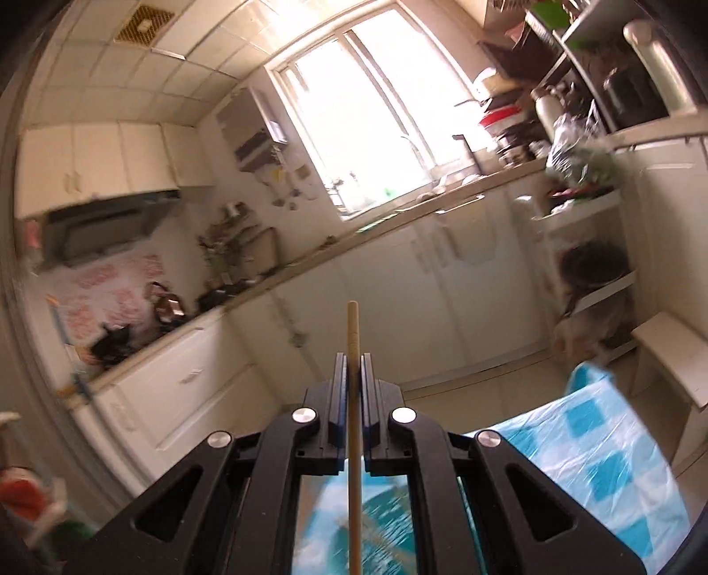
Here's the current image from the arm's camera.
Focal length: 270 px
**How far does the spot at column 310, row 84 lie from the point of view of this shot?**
1.4 meters.

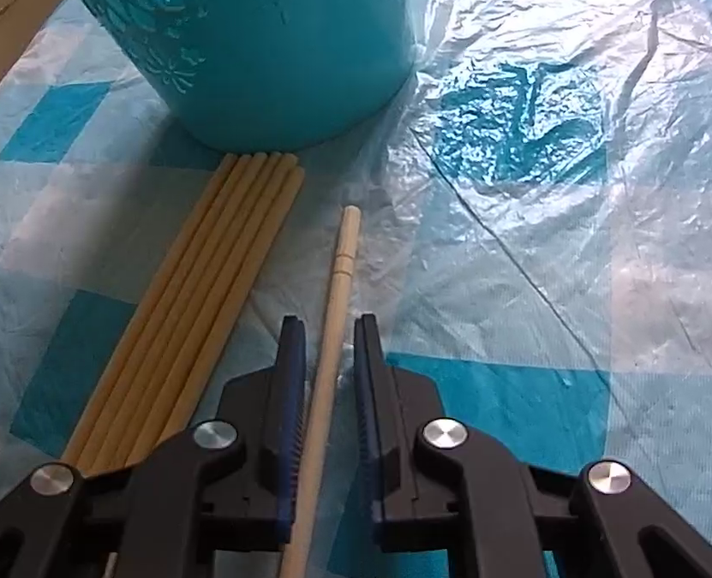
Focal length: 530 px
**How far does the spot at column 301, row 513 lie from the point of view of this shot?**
0.1 meters.

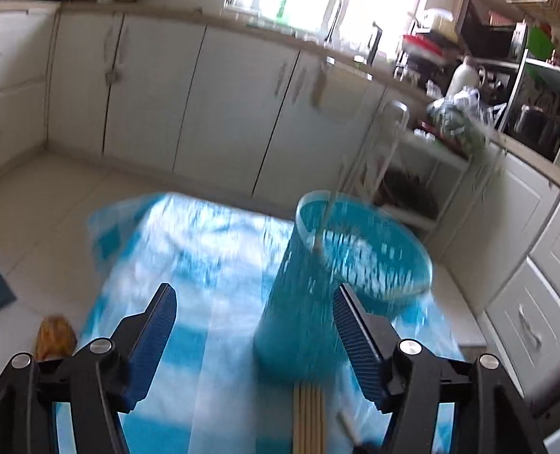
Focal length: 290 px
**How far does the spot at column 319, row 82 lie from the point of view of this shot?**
1.0 meters.

